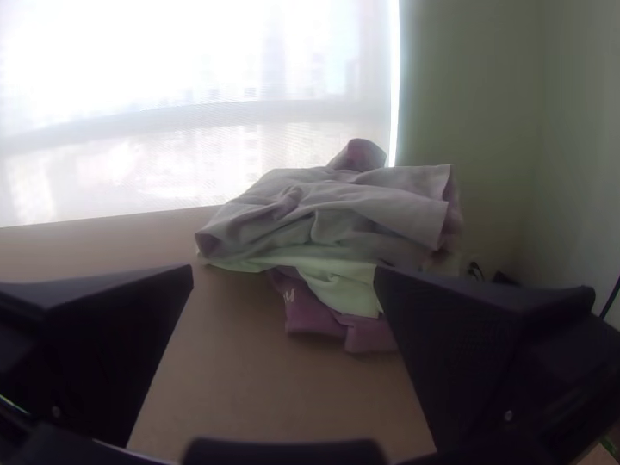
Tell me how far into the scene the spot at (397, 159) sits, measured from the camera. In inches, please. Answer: approximately 33.5 inches
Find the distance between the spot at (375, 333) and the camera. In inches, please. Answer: approximately 9.3 inches
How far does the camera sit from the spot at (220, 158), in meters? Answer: approximately 0.710 meters
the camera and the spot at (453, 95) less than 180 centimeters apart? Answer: yes
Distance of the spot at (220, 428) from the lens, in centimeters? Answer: approximately 16.9 centimeters
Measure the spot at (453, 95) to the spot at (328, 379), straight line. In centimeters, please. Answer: approximately 93.5 centimeters
